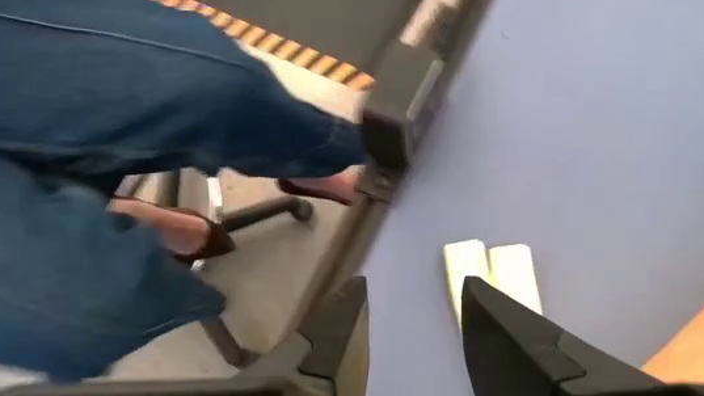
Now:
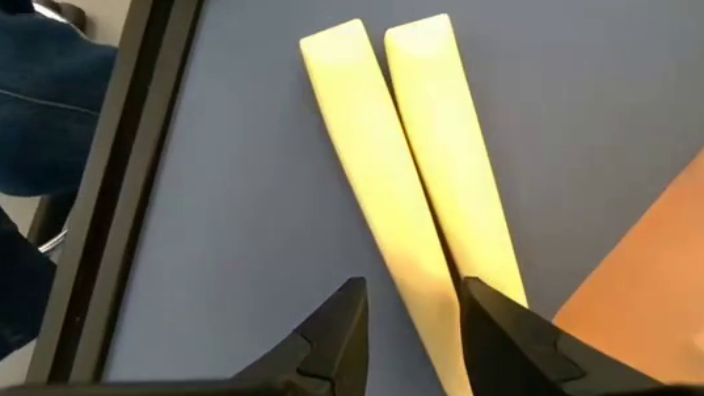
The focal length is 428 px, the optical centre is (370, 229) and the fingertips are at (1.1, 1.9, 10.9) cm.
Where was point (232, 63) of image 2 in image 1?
[399, 253]
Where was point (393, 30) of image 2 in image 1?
[495, 249]
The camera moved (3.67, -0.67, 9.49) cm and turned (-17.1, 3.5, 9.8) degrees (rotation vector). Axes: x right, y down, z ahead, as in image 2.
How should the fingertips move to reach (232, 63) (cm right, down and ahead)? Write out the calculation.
Match in image 1: (399, 253)
Lens distortion: small
Without the rotation = (399, 253) rotated by (17.1, -3.5, -9.8) degrees = (366, 121)
Disparity in x = 366 - 232 = 134 px
Pixels from centre = 366 - 370 = -4 px
Depth = (focal length × move right - pixels from centre × move ahead) / disparity = (428 × 3.67 - (-4) × 9.49) / 134 = (1570.76 - (-37.96)) / 134 = 1608.72 / 134 = 12.0 cm
Right of the camera = (x - centre x) × depth / focal length = (232 - 370) × 12.0 / 428 = -3.9 cm
Down from the camera = (y - centre y) × depth / focal length = (63 - 229) × 12.0 / 428 = -4.7 cm
From the fingertips = (right, down, depth) - fingertips = (-3.9, -4.7, 12.0) - (1.1, 1.9, 10.9) = (-5.0, -6.6, 1.1) cm
Between the fingers? no
